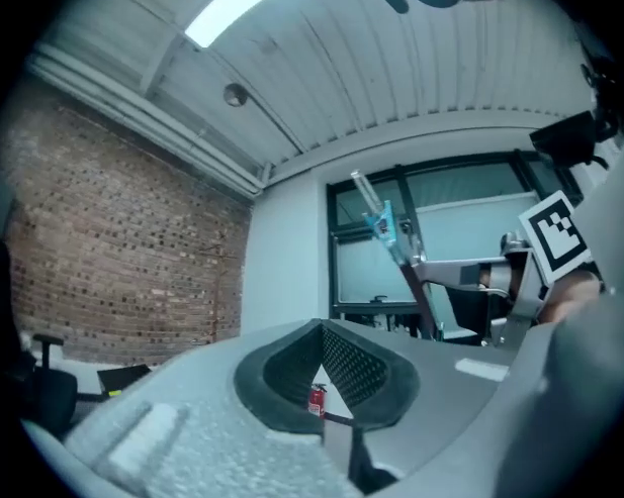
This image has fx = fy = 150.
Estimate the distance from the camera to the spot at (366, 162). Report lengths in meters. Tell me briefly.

1.49 m from the camera.

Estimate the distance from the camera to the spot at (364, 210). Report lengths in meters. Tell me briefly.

1.75 m from the camera.

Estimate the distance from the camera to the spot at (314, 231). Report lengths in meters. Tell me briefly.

1.53 m from the camera.

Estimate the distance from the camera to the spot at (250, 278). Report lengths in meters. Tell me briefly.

1.84 m from the camera.

